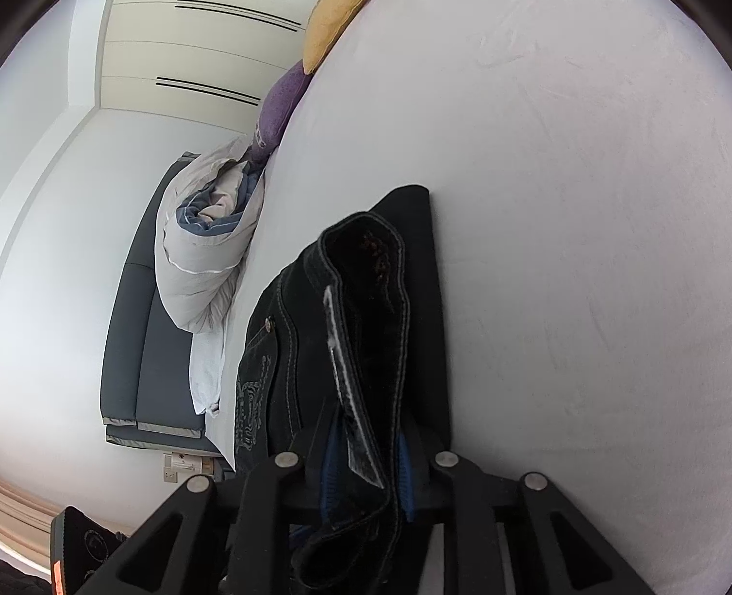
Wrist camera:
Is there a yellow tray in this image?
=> nope
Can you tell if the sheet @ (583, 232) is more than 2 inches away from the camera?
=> yep
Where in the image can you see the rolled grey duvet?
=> (204, 261)
